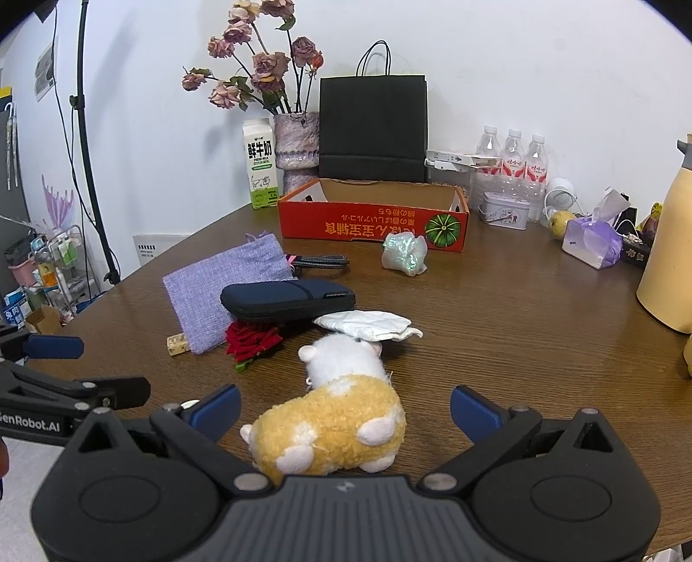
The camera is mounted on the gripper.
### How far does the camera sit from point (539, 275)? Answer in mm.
Roughly 445mm from the viewpoint.

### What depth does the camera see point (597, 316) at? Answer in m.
Close to 0.347m.

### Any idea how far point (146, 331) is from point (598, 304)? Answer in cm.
Around 62.7cm.

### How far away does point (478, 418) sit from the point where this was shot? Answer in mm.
I'd estimate 104mm.

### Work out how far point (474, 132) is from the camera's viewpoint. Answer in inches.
Roughly 26.0in.

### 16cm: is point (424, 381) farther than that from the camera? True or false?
true

